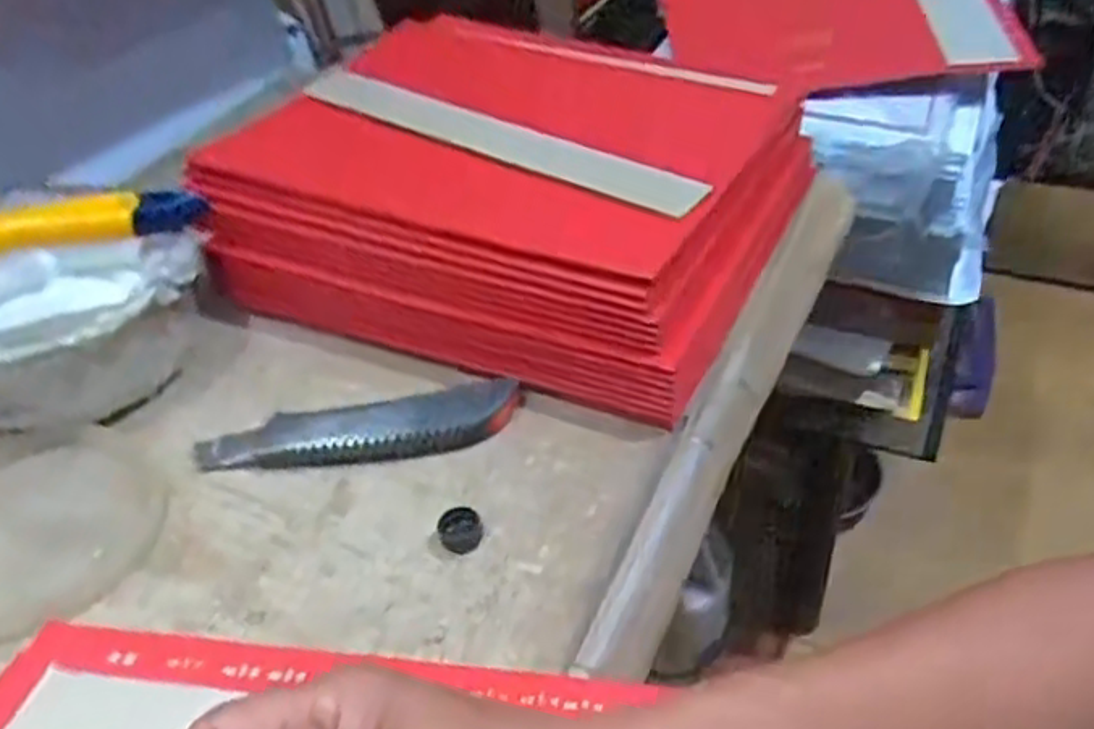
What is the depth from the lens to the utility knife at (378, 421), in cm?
47.8
